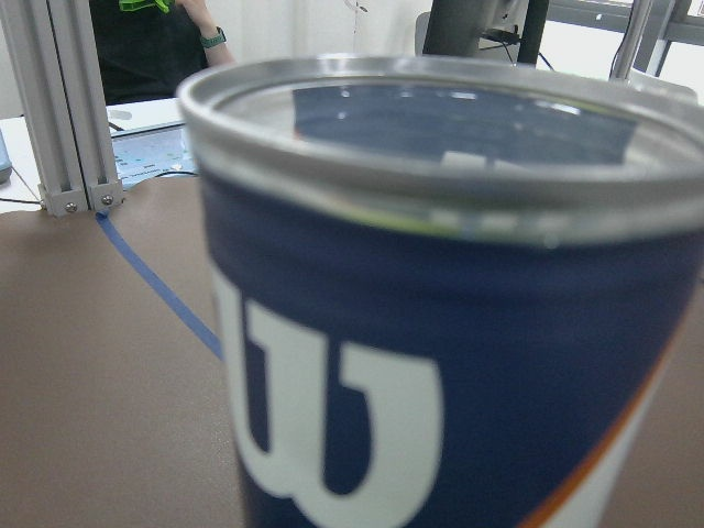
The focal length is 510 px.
(1) For this photo, is point (429, 172) or point (153, 106) closer to the camera?
Solution: Point (429, 172)
(2) Is point (211, 65) located more distant from the camera compared to point (245, 249)?
Solution: Yes
(3) Point (362, 461) and point (220, 358): which is further from the camera?
Solution: Point (220, 358)
(4) please estimate depth for point (460, 197)
Roughly is fine.
Solution: 0.15 metres
(5) Please compute the straight-line distance between point (362, 461) and point (460, 197). Roughly is fine.
Solution: 0.08 metres
